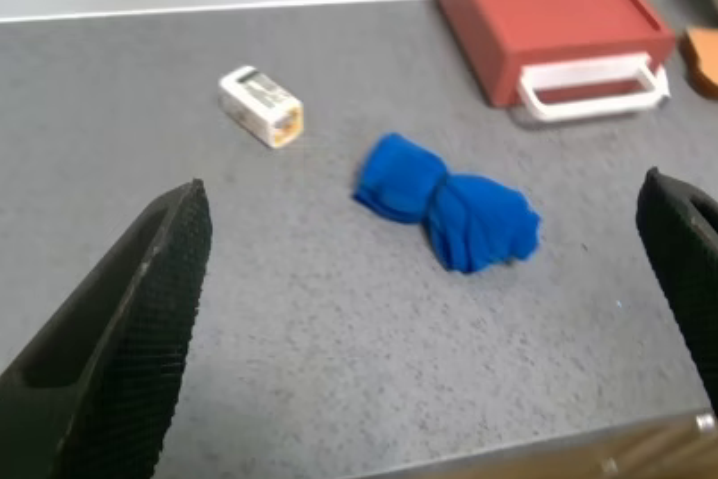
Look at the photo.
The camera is 43.1 cm above the countertop.
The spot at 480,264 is 1.8 cm above the countertop.
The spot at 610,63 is 5.6 cm above the countertop.
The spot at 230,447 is 0.0 cm above the countertop.
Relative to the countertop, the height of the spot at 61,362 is 35.6 cm.
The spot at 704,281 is 35.2 cm above the countertop.
